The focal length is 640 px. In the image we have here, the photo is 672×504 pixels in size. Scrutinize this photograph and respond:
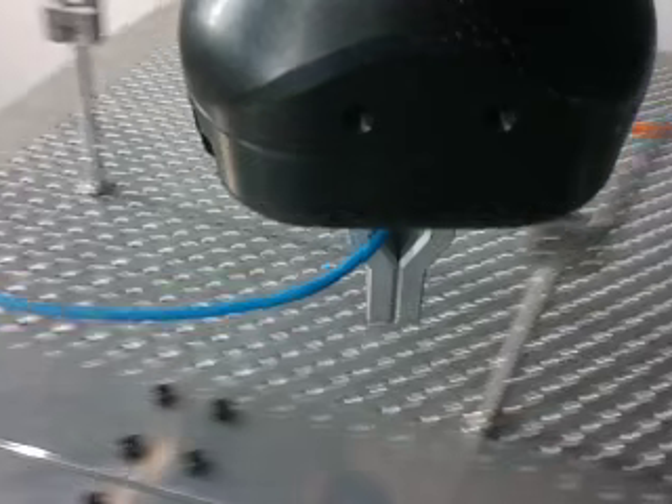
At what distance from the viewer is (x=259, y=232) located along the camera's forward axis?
428 mm

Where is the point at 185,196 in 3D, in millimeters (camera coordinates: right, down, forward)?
(-106, -39, 453)

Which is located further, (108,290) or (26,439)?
(108,290)

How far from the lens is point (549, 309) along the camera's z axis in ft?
1.284

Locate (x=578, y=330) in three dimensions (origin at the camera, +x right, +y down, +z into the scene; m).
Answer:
(0.145, 0.047, 0.379)

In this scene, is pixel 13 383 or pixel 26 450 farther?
pixel 13 383

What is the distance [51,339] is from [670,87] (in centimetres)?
66.7

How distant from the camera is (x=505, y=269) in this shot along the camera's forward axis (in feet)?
1.374

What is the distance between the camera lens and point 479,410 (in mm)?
319

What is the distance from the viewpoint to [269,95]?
0.253 ft

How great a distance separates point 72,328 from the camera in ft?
1.125

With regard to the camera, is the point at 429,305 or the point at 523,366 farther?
the point at 429,305

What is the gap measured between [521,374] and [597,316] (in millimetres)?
79

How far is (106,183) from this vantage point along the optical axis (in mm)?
450

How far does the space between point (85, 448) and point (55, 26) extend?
0.241 metres

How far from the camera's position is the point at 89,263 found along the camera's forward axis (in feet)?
1.270

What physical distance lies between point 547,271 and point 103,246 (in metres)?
0.272
